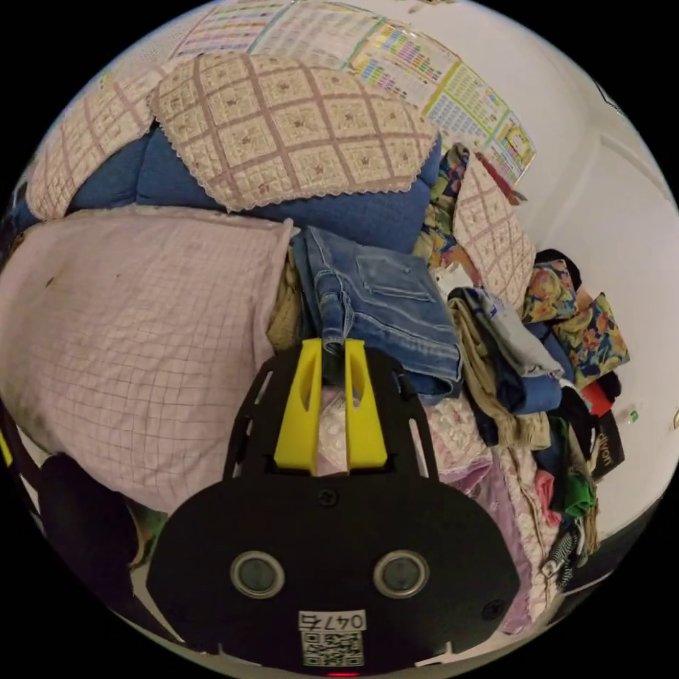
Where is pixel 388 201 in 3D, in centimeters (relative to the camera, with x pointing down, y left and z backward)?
(-44.6, -15.8, -55.6)

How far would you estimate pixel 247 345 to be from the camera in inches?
10.53

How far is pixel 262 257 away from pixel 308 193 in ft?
0.82

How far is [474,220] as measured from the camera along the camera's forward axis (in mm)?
667

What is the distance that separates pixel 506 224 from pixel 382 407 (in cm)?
118.0

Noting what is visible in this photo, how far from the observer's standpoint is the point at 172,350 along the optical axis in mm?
213

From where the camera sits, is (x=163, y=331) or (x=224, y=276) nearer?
(x=163, y=331)

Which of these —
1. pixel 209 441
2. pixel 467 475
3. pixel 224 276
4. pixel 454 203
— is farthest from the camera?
pixel 454 203

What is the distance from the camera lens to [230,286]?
1.037 feet

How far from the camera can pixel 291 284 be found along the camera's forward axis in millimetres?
320

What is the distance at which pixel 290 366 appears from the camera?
0.09 meters

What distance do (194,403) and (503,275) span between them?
1.28m

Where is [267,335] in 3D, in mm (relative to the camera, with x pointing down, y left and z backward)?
(-5, 94, -254)

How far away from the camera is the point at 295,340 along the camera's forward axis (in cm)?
26.5

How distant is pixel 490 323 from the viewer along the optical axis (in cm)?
34.6

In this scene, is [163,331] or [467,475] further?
[467,475]

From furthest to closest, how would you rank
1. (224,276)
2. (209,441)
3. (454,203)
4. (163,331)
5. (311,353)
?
(454,203)
(224,276)
(163,331)
(209,441)
(311,353)

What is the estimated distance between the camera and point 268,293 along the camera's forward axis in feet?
0.94

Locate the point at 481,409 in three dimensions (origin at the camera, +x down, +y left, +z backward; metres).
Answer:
(0.154, -0.314, -0.368)

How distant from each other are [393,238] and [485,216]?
0.50 m

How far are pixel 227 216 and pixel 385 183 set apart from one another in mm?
485

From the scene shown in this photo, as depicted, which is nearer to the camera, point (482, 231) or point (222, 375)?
point (222, 375)

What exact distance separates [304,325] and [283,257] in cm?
15.2
